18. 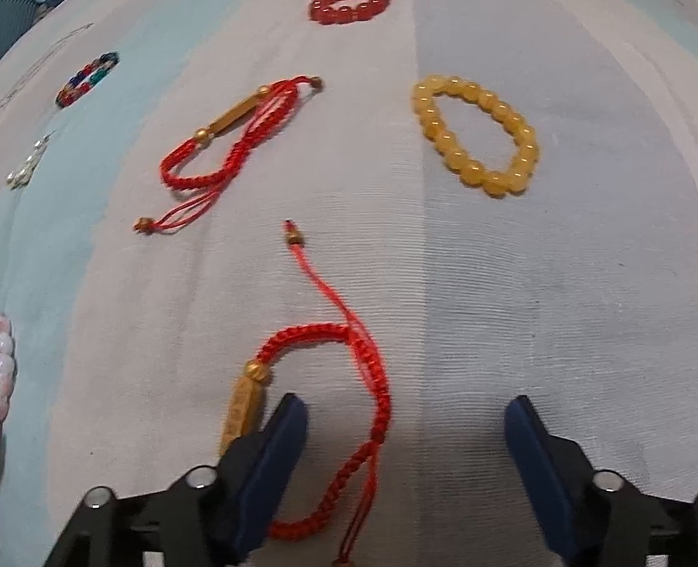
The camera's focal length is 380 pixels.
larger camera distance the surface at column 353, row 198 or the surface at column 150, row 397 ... The surface at column 353, row 198.
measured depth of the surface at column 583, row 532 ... 5.2 cm.
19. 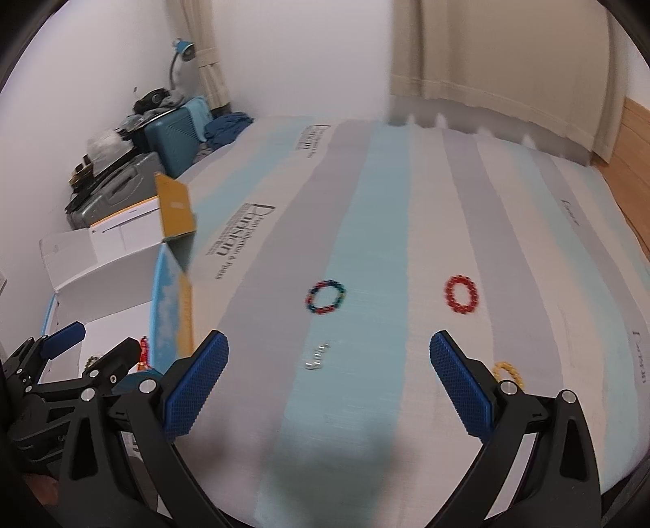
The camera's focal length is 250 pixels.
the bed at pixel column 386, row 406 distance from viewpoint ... 28.2 cm.
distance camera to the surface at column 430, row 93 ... 75.2 cm.
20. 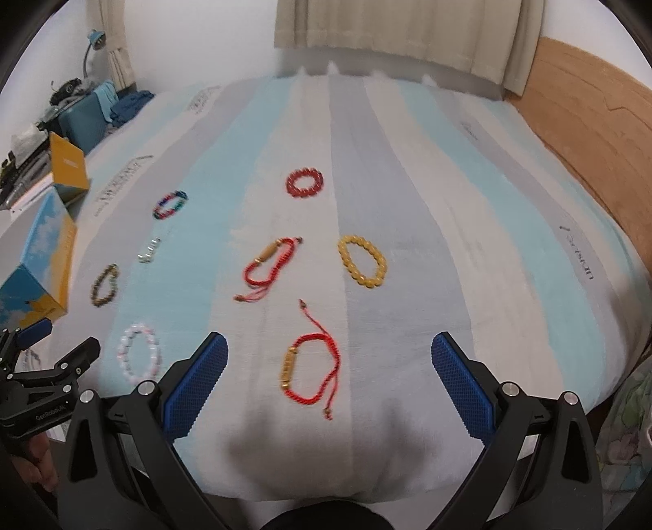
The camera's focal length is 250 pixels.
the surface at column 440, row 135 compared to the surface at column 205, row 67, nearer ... The surface at column 440, row 135.
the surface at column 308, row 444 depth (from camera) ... 17.5 cm.
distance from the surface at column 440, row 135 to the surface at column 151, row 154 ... 81.6 cm.
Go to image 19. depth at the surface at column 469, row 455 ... 21.5 cm.
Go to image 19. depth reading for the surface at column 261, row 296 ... 41.4 cm.
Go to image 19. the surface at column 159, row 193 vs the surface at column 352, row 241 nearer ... The surface at column 159, row 193.
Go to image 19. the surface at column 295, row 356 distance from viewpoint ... 33.8 cm.
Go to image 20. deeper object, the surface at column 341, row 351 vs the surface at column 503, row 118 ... The surface at column 503, row 118.
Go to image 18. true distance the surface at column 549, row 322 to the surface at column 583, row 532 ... 7.6 cm.
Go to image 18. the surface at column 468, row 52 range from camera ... 19.2 cm.
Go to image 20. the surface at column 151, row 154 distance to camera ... 49.8 cm.
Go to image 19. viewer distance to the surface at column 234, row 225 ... 56.9 cm.
